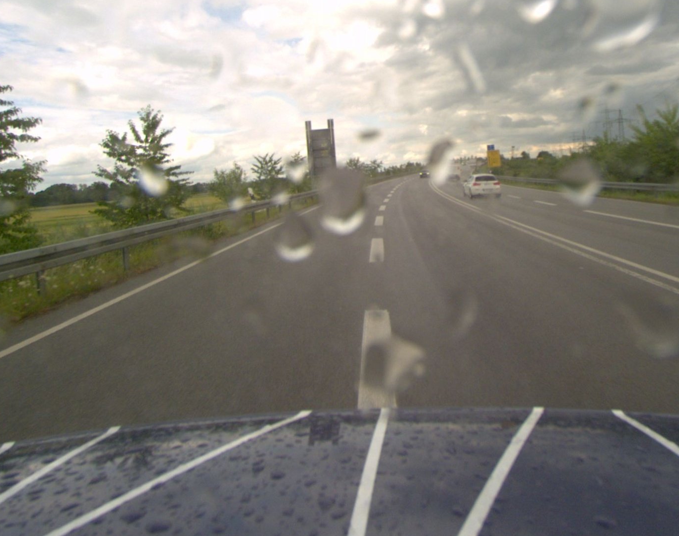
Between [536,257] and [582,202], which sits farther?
[582,202]

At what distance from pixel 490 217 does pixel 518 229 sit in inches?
123

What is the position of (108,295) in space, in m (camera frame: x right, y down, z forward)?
(-3.40, 0.34, 7.39)

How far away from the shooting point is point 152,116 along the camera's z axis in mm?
20108

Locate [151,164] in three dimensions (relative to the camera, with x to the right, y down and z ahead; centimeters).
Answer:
(-872, -493, 2173)

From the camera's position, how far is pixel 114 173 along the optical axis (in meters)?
20.7

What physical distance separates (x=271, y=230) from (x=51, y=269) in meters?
8.00

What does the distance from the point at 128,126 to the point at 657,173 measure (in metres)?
27.2

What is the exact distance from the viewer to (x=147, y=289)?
7586 mm

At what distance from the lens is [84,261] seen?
7369mm

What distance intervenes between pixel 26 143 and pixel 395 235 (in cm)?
966

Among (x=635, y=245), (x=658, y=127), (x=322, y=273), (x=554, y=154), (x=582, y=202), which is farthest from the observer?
(x=554, y=154)

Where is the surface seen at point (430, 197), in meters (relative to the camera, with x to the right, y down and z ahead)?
(6.05, -4.64, 28.95)

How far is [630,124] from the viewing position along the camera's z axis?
84.2ft

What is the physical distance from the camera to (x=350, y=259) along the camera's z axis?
916 centimetres

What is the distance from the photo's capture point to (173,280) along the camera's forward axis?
319 inches

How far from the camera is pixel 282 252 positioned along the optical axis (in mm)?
10474

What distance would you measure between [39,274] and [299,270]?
146 inches

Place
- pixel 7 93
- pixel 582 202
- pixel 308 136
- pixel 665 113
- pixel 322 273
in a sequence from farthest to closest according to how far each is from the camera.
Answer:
1. pixel 308 136
2. pixel 665 113
3. pixel 582 202
4. pixel 7 93
5. pixel 322 273

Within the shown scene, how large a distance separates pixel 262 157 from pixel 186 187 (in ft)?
64.8

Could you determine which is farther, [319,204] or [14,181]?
[319,204]

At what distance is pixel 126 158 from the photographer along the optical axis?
2145cm

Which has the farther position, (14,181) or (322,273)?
(14,181)
